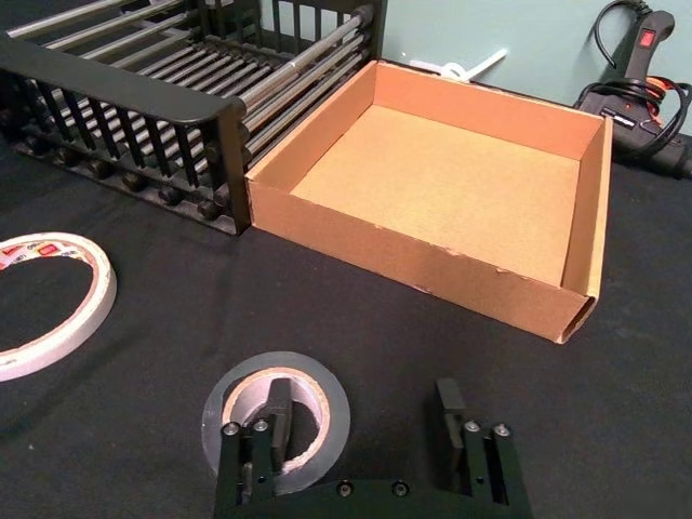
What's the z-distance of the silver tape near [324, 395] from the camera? 18.8 centimetres
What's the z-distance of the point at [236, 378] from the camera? 19.1 centimetres
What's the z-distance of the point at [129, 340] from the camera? 21.8 centimetres
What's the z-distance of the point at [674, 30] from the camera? 35.3 centimetres
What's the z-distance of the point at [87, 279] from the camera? 24.2 centimetres
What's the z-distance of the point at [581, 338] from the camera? 23.2 centimetres
